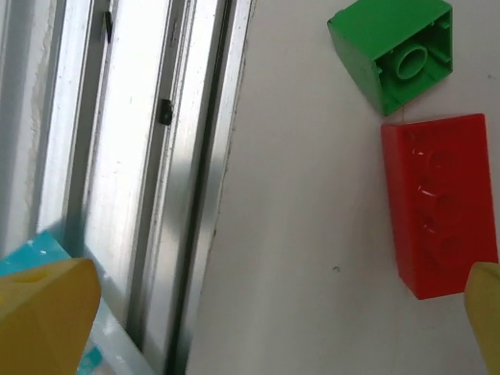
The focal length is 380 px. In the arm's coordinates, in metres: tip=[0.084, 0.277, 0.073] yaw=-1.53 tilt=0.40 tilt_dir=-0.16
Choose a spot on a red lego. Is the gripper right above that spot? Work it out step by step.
Red lego: pixel (439, 202)
Going straight down, the gripper lands at: (271, 215)
Gap right in the picture ≈ 0.059 m
Gap up in the picture ≈ 0.010 m
Picture right, in the arm's axes = (cos(yaw), sin(yaw)) = (cos(-1.53), sin(-1.53)) = (0.041, -0.999)
Picture up, in the arm's axes = (-sin(yaw), cos(yaw)) = (0.999, 0.041)
Move = gap right × picture right + gap up × picture up = 0.059 × (0.041, -0.999) + 0.010 × (0.999, 0.041) = (0.012, -0.059) m
New position = tip + move = (0.084, 0.277) + (0.012, -0.059) = (0.096, 0.218) m
Distance to move = √(0.012² + (-0.059)²) = 0.060 m
Lined up (within 0.02 m)? 0.060 ≥ 0.02, so no
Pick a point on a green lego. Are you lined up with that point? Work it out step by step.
Green lego: pixel (391, 39)
Going straight down, the gripper lands at: (271, 215)
Gap right in the picture ≈ 0.038 m
Gap up in the picture ≈ 0.065 m
Picture right, in the arm's axes = (cos(yaw), sin(yaw)) = (cos(-1.53), sin(-1.53)) = (0.041, -0.999)
Picture up, in the arm's axes = (-sin(yaw), cos(yaw)) = (0.999, 0.041)
Move = gap right × picture right + gap up × picture up = 0.038 × (0.041, -0.999) + 0.065 × (0.999, 0.041) = (0.066, -0.035) m
New position = tip + move = (0.084, 0.277) + (0.066, -0.035) = (0.150, 0.242) m
Distance to move = √(0.066² + (-0.035)²) = 0.075 m
Lined up (within 0.02 m)? 0.075 ≥ 0.02, so no
